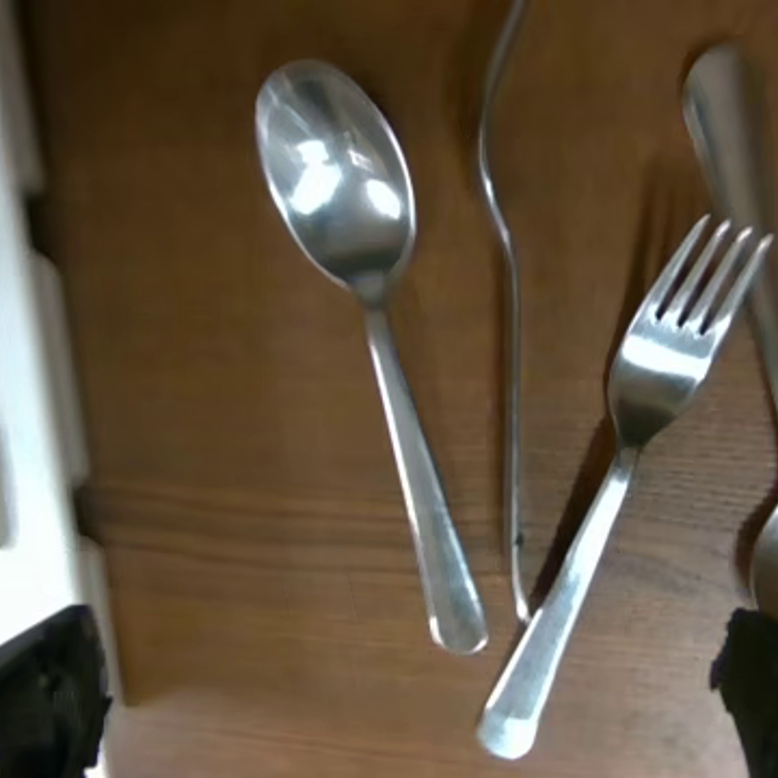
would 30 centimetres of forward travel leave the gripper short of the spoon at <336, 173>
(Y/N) N
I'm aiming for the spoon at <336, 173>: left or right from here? left
